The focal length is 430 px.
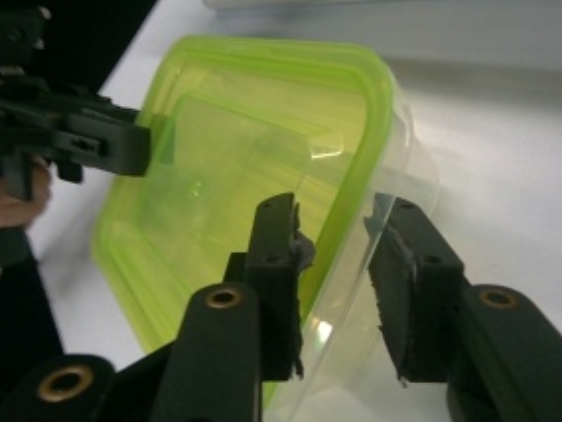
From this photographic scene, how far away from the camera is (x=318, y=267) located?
0.091 metres

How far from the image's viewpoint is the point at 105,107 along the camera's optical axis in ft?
0.793

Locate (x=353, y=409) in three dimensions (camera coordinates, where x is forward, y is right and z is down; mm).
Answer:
(140, 24, 65)

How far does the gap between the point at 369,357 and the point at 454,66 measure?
11.7 cm

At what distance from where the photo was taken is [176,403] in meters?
0.050

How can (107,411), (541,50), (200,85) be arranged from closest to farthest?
(107,411)
(541,50)
(200,85)

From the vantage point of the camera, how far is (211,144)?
192 millimetres

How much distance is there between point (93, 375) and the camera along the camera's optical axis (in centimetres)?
5.6

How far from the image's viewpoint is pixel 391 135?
0.087 m

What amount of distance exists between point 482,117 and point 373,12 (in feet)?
0.318

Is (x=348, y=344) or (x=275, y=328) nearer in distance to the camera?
(x=275, y=328)

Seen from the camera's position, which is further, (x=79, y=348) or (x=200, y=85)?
(x=79, y=348)

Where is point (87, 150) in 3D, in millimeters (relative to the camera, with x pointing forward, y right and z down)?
(201, -89, -28)

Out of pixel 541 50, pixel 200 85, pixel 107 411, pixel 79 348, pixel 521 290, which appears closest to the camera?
pixel 107 411

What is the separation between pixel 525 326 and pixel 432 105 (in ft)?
0.405

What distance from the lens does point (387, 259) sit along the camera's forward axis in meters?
0.086

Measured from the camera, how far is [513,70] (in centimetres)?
14.9

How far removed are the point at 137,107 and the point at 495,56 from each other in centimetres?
32.0

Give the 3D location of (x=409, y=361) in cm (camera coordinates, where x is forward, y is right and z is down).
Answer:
(7.6, 2.3, 2.7)

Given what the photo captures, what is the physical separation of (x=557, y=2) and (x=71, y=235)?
1.183 ft

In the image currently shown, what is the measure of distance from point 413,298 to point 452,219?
0.080 meters

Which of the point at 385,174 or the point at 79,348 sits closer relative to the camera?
the point at 385,174

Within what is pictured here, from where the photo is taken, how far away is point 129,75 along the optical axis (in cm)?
44.4
